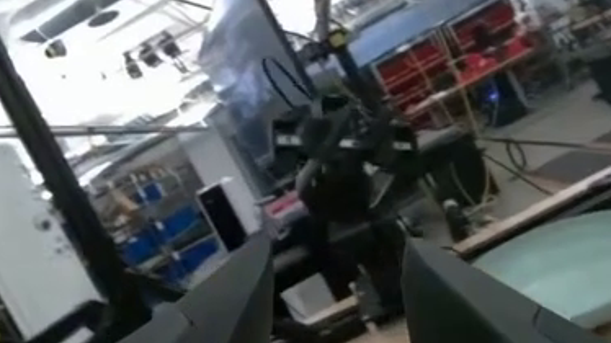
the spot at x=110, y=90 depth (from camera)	478 cm.
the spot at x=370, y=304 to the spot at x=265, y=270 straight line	74 cm.
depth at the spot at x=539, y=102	488 cm.
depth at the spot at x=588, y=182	88 cm.
